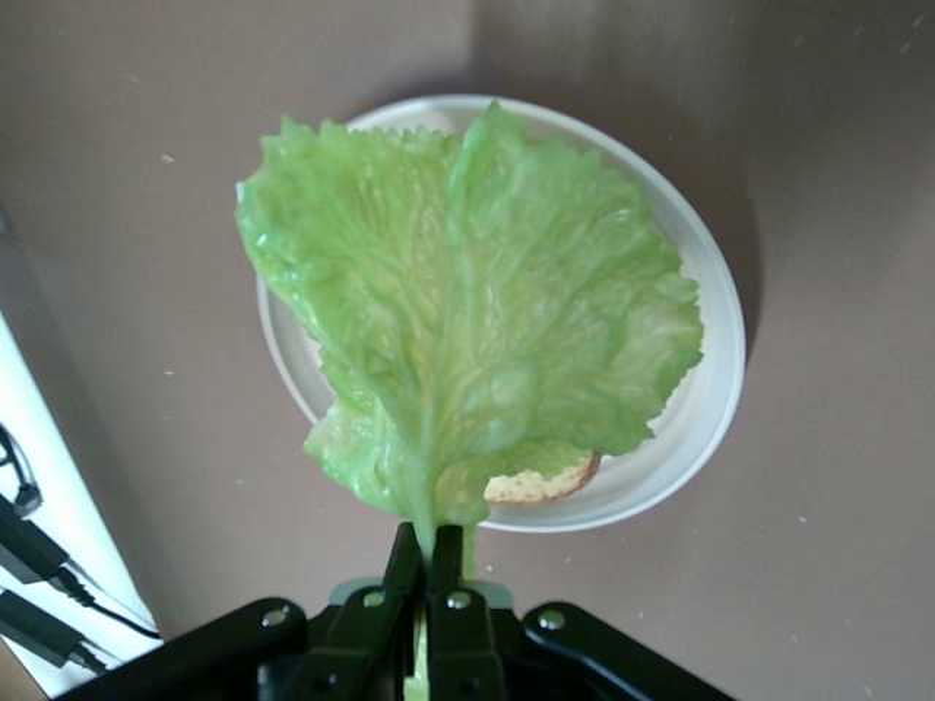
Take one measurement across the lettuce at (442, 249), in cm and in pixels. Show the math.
Real span ≈ 9.1 cm
Edge pixels: (382, 130), (554, 472)
Span in pixels = √((554 − 382)² + (472 − 130)²) = 383 px
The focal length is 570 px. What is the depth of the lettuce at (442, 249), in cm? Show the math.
Depth = focal length × real span / span in pixels = 570 × 9.1 / 383 = 13.5 cm
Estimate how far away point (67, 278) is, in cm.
32.2
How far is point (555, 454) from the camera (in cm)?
14.1
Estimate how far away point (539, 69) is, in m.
0.19
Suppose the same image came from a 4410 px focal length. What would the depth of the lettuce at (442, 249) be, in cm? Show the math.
Depth = focal length × real span / span in pixels = 4410 × 9.1 / 383 = 104.8 cm
